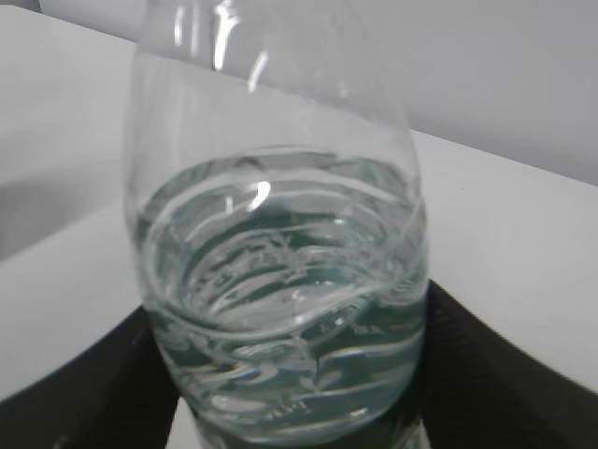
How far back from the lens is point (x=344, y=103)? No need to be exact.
40 centimeters
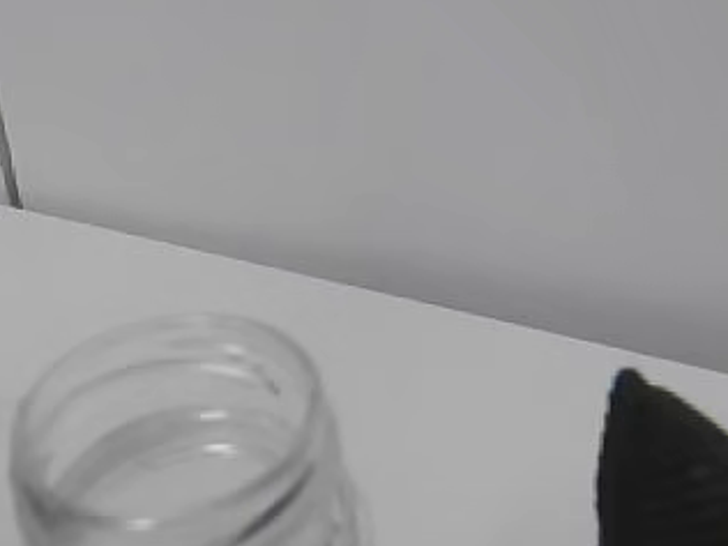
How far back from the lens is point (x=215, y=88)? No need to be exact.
44 centimeters
